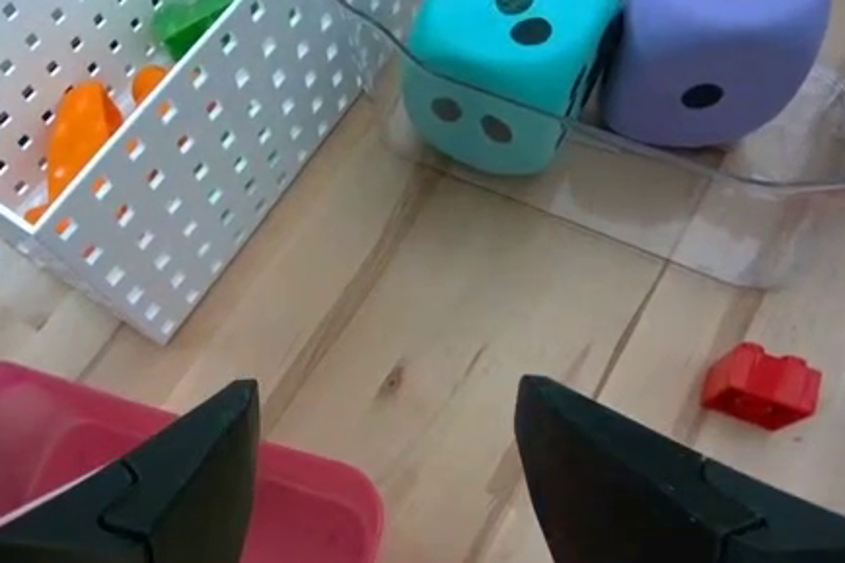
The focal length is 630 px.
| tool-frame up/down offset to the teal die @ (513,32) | up 6.9 cm |
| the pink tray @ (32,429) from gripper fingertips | 26.0 cm |
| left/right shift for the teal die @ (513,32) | right 6.7 cm |
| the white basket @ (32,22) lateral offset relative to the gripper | left 17.0 cm |
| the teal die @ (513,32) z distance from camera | 27.5 cm |
